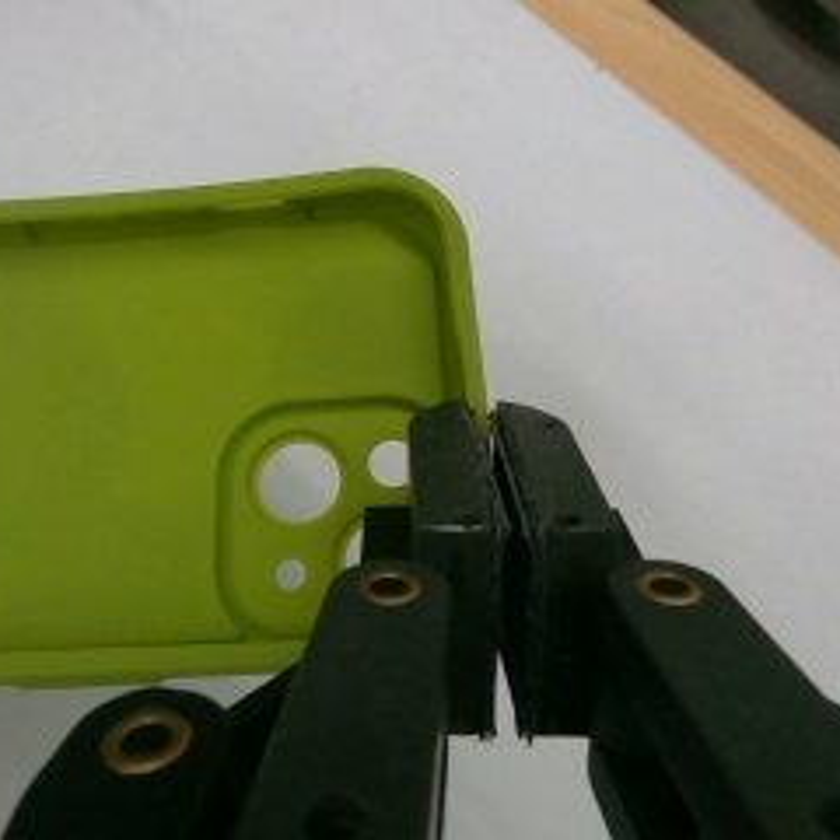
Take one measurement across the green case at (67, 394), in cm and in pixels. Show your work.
Physical span ≈ 6.4 cm
Opposite edges: (53, 202), (90, 680)
Span in the image = √((90 − 53)² + (680 − 202)²) = 479 px
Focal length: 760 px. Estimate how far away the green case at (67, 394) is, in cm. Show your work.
Depth = focal length × physical span / span in the image = 760 × 6.4 / 479 = 10.2 cm
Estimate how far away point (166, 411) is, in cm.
10.1
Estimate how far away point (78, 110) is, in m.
0.236
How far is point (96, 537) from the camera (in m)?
0.097
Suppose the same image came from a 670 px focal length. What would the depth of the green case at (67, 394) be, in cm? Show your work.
Depth = focal length × physical span / span in the image = 670 × 6.4 / 479 = 9.0 cm
